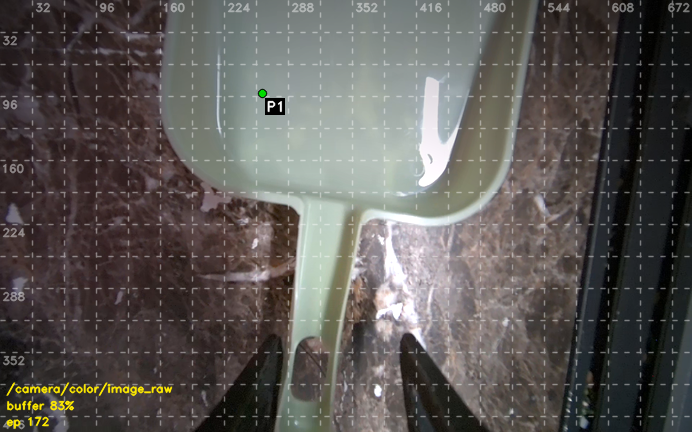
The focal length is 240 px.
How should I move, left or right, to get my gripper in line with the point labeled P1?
left
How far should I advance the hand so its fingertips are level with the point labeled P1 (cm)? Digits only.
4.9
